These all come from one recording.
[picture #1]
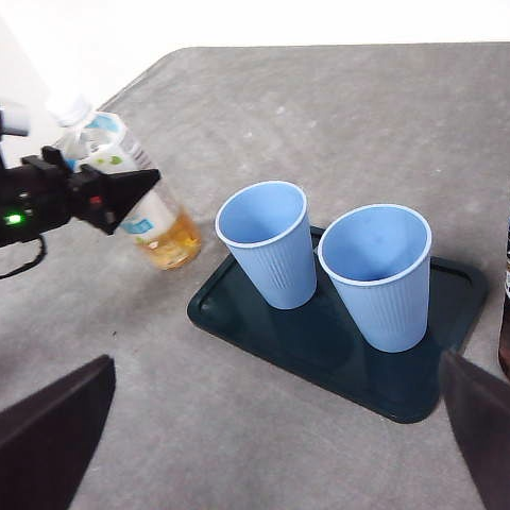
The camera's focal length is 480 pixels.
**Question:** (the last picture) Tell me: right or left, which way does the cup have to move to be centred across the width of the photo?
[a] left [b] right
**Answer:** a

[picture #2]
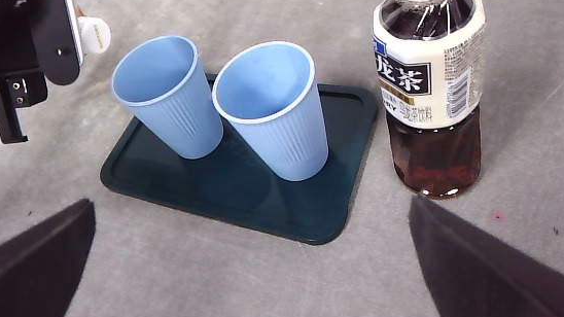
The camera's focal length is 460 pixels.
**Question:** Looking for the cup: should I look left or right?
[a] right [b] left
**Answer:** b

